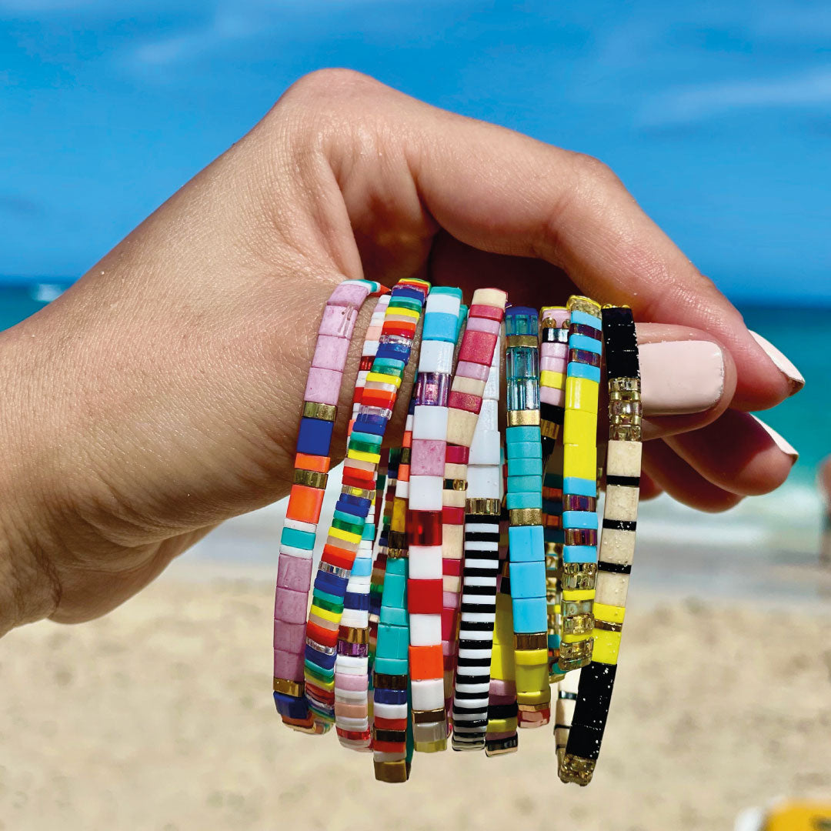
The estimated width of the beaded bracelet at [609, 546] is 0.4 cm.
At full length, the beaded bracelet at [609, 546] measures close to 6.4 cm.
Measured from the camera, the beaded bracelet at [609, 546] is 18.0 cm away.
